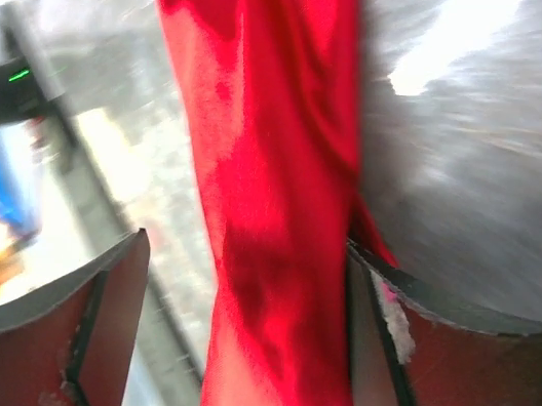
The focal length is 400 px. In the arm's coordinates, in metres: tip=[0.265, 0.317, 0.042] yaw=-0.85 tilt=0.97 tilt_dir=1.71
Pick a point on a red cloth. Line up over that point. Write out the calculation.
Red cloth: at (260, 27)
Spot straight below the gripper: (299, 215)
Error right in the picture ~ 0.002 m
Error up in the picture ~ 0.075 m
Picture right, in the arm's axes = (cos(yaw), sin(yaw)) = (cos(-0.85), sin(-0.85)) = (0.660, -0.751)
Picture up, in the arm's axes = (-sin(yaw), cos(yaw)) = (0.751, 0.660)
Move = error right * picture right + error up * picture up = 0.002 * (0.660, -0.751) + 0.075 * (0.751, 0.660) = (0.058, 0.048) m
New position = tip + move = (0.265, 0.317) + (0.058, 0.048) = (0.323, 0.365) m
Length of the move = sqrt(0.058**2 + 0.048**2) = 0.075 m
Lined up already (within 0.02 m)? 0.075 >= 0.02, so no
